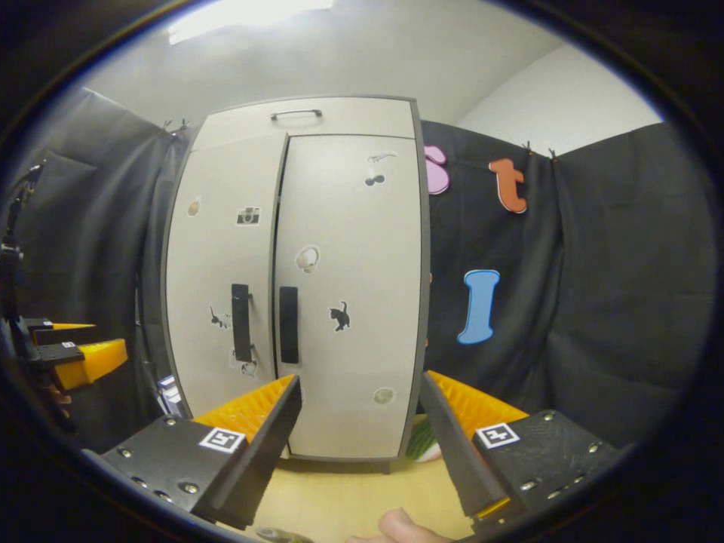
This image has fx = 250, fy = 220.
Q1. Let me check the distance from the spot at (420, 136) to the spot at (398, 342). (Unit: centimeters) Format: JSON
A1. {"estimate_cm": 46.4}

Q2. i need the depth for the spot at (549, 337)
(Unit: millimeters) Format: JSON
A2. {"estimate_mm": 844}

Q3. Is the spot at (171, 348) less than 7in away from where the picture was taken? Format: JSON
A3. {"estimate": false}

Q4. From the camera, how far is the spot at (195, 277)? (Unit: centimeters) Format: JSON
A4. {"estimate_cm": 35.8}

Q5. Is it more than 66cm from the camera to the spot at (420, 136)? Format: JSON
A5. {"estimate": false}

